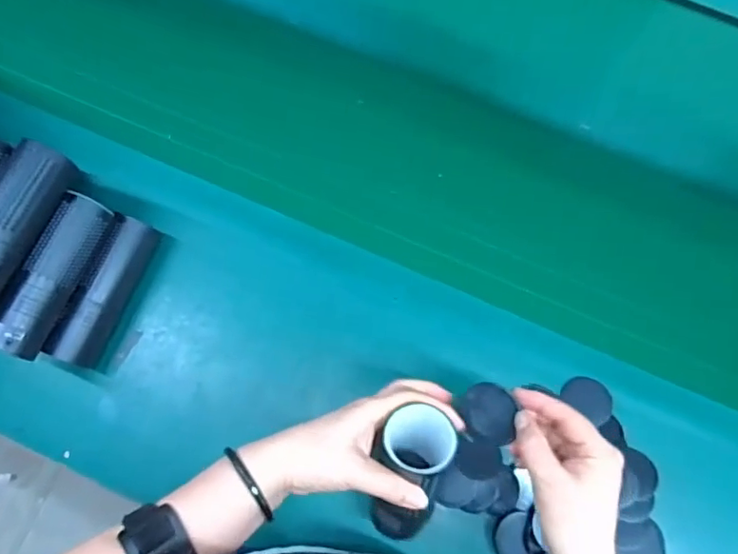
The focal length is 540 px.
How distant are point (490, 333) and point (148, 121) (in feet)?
1.636

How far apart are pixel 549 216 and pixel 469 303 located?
15.6cm

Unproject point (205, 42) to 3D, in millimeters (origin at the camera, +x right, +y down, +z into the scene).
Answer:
(-237, -341, 784)

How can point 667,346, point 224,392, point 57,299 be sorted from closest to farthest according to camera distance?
point 57,299
point 224,392
point 667,346

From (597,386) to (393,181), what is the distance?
1.129ft

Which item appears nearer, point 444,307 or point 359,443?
point 359,443

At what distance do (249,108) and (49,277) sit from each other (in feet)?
1.059

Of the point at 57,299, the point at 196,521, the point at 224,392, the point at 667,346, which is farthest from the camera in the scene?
the point at 667,346

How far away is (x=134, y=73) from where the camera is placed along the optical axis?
0.705 m

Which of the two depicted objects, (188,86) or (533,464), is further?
(188,86)

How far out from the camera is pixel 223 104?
0.699m

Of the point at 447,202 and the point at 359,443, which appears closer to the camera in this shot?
the point at 359,443

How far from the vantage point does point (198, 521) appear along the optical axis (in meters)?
0.355

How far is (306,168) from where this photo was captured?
2.256 ft

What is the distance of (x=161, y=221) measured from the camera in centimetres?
63.4

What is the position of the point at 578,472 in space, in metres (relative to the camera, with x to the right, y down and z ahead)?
(0.147, 0.137, 0.380)

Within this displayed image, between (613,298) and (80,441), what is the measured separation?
0.636 m

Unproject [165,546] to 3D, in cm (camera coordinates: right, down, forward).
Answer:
(-12.6, 16.8, 33.5)

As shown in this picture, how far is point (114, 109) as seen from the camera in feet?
2.172

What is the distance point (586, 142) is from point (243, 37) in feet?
1.691

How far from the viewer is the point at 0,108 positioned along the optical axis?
2.013 feet

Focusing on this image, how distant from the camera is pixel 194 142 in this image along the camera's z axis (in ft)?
2.214

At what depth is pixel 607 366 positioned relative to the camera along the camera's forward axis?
0.606m
